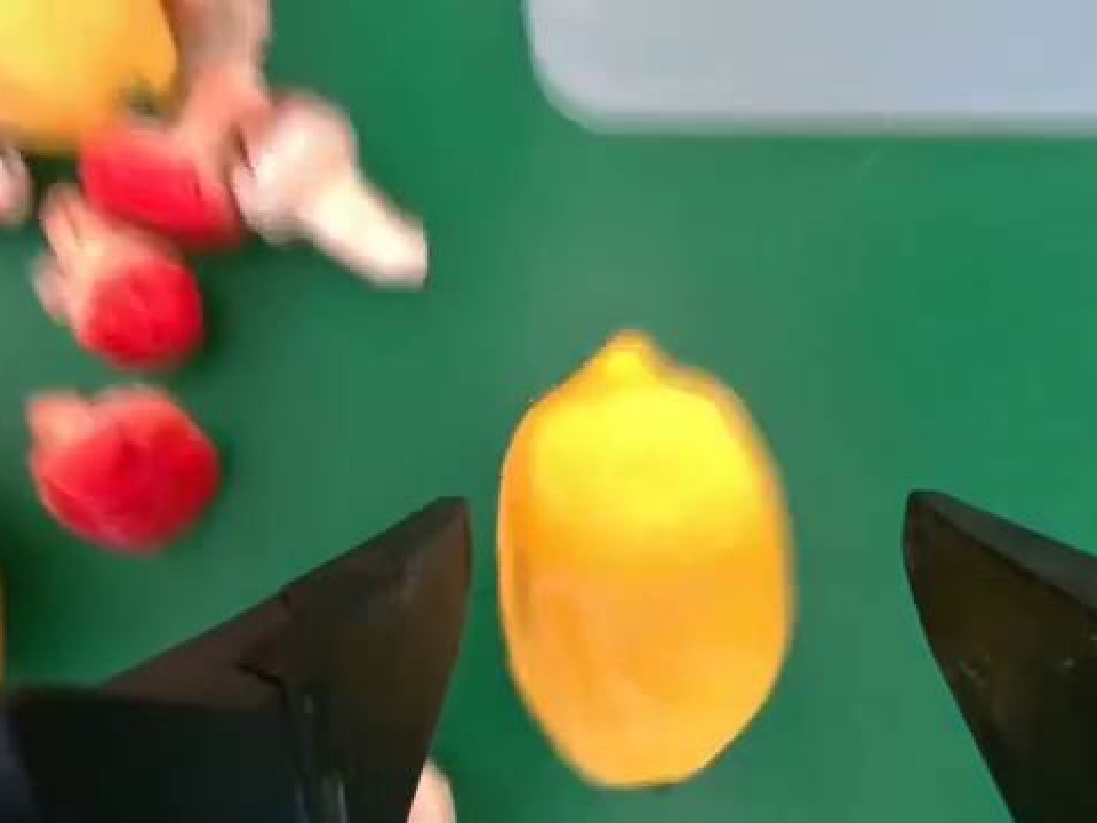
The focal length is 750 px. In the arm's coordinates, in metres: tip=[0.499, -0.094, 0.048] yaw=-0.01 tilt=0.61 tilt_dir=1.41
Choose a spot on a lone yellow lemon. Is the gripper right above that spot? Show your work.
Lone yellow lemon: pixel (641, 561)
Going straight down, the gripper lands at: (651, 550)
Error right in the image ~ -0.002 m
Error up in the image ~ -0.002 m
Image right, in the arm's axes = (cos(yaw), sin(yaw)) = (cos(-0.01), sin(-0.01)) = (1.000, -0.010)
Image up, in the arm's axes = (-sin(yaw), cos(yaw)) = (0.010, 1.000)
Move = error right * image right + error up * image up = -0.002 * (1.000, -0.010) + (-0.002) * (0.010, 1.000) = (-0.002, -0.002) m
New position = tip + move = (0.499, -0.094) + (-0.002, -0.002) = (0.497, -0.096) m
Length of the move = sqrt((-0.002)**2 + (-0.002)**2) = 0.003 m
Lined up (within 0.02 m)? 0.003 < 0.02, so yes
